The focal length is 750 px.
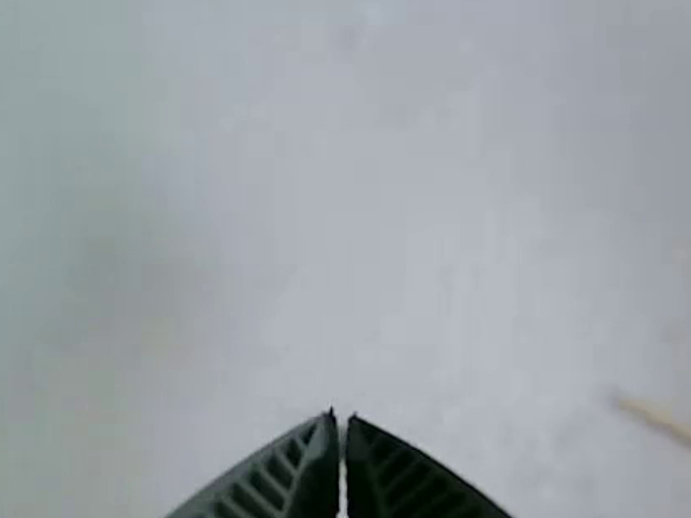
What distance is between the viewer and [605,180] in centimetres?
29.3

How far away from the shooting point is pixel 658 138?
0.29m

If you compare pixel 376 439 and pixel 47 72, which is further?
pixel 47 72

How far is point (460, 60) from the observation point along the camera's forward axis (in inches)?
12.24

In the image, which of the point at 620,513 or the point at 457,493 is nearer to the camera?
the point at 457,493

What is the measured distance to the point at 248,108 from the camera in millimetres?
316

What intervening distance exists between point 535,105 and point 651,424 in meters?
0.13

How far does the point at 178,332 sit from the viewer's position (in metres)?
0.29

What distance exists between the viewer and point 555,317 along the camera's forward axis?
0.922ft

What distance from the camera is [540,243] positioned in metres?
0.29

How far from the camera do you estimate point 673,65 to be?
11.89 inches

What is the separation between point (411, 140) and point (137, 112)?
11.5 cm

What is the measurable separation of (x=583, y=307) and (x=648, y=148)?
2.72 inches

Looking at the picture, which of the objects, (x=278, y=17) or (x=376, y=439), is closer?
(x=376, y=439)

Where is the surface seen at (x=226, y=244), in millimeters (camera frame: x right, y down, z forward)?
(-47, -6, 301)

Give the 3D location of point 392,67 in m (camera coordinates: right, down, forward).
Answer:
(0.020, -0.079, 0.313)

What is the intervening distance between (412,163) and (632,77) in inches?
3.70

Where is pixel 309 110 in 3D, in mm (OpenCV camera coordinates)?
(-15, -61, 312)

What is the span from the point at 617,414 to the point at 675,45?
150 millimetres

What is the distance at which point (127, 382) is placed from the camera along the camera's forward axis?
0.29m

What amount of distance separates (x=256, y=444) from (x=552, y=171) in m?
0.15
